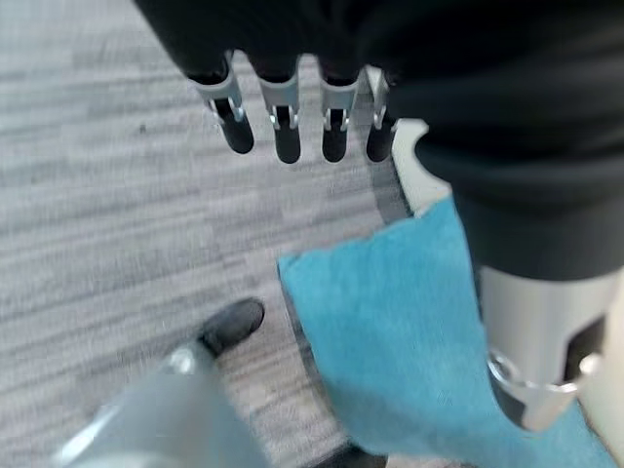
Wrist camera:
Of the spot at (x=211, y=258) and the spot at (x=335, y=266), nearest the camera position is the spot at (x=335, y=266).
The z-distance from the camera to the spot at (x=347, y=26) is 5.7 cm.
Weighing the spot at (x=132, y=24) against the spot at (x=433, y=436) for camera distance, the nearer is the spot at (x=433, y=436).
The spot at (x=40, y=412) is at a depth of 46.4 cm.
